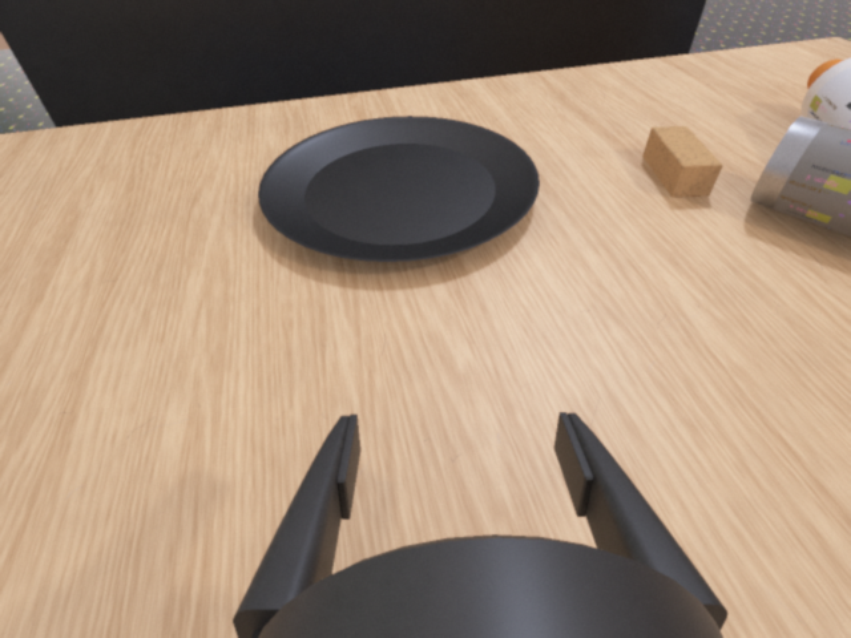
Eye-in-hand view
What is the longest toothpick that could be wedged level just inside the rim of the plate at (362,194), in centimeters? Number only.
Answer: 20.4
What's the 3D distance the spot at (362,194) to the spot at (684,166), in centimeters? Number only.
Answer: 23.2
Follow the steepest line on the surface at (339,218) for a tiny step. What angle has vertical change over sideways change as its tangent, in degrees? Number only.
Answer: 0
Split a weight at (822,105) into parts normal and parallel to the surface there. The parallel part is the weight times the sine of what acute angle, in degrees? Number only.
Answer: 84
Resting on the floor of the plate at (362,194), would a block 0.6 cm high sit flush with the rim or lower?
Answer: yes
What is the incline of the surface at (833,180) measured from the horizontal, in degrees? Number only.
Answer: 69
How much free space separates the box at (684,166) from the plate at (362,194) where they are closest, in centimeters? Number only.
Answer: 9.7
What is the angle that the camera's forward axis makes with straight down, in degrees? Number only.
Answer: 44
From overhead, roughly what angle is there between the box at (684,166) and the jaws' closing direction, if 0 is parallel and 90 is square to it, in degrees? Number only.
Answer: 89
